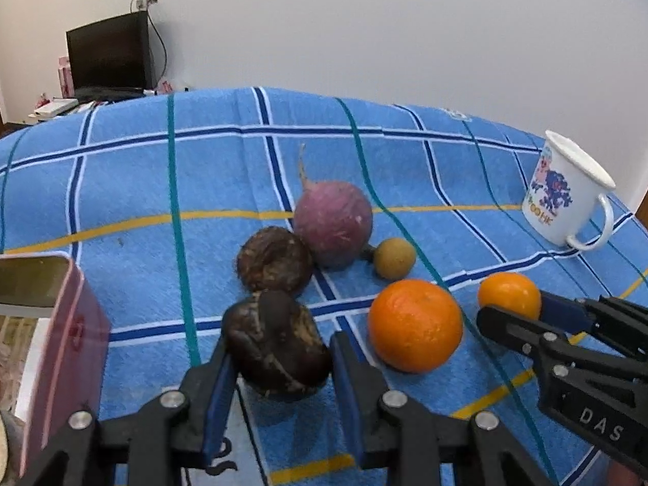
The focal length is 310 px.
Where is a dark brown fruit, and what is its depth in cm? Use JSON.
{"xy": [274, 261], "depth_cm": 15.8}
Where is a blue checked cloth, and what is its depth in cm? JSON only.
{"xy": [81, 184], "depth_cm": 19.0}
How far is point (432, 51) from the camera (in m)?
0.85
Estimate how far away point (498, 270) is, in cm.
19.8
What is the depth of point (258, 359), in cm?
9.4
